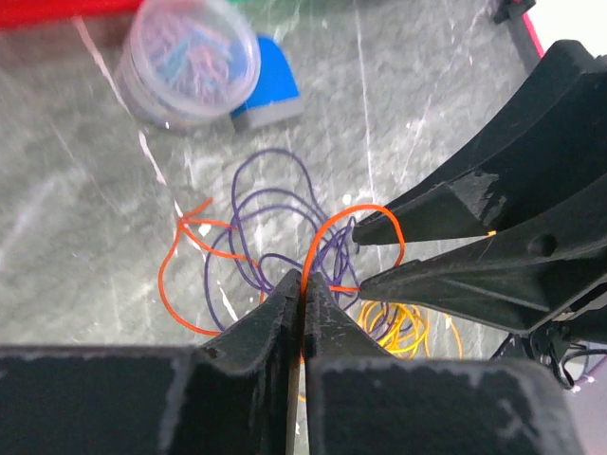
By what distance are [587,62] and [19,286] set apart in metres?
0.255

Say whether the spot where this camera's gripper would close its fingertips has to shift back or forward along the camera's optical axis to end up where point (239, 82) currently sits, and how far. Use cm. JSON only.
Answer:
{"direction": "forward", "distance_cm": 5.7}

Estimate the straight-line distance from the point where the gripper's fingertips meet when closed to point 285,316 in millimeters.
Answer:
50

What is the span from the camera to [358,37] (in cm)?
32.3

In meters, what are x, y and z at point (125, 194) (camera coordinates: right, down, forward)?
(-0.094, -0.017, 0.222)

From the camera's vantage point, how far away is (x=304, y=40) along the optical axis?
29.2 centimetres

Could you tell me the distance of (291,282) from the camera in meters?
0.128

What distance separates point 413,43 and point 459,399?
1.259 feet

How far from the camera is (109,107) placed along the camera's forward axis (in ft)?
0.719

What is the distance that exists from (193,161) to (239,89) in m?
0.058

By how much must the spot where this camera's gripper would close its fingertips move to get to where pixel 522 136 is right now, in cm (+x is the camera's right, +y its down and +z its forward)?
(8.5, -5.4, 0.7)

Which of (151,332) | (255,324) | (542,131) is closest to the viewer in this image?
(255,324)

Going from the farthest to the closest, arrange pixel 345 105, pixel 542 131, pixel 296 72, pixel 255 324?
pixel 345 105 > pixel 296 72 > pixel 542 131 > pixel 255 324

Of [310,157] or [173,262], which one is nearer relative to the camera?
[173,262]

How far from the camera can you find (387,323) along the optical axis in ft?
1.064

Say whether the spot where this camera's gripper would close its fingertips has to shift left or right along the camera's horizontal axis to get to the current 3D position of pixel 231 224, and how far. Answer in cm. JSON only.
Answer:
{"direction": "left", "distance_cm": 4.5}

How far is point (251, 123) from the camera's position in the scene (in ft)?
0.798

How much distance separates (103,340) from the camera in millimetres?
213

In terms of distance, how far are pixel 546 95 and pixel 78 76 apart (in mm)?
217

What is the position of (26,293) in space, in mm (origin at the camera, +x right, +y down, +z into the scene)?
(-130, 31, 196)

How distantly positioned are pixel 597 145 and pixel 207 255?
19.9cm

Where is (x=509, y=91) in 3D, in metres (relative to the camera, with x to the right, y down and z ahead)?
(0.233, -0.154, 0.450)

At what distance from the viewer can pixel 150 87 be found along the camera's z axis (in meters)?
0.186

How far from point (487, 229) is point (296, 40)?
7.33 inches

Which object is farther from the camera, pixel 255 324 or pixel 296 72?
pixel 296 72

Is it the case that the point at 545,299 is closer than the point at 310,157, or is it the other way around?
the point at 545,299

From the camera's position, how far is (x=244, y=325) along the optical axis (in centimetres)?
9.3
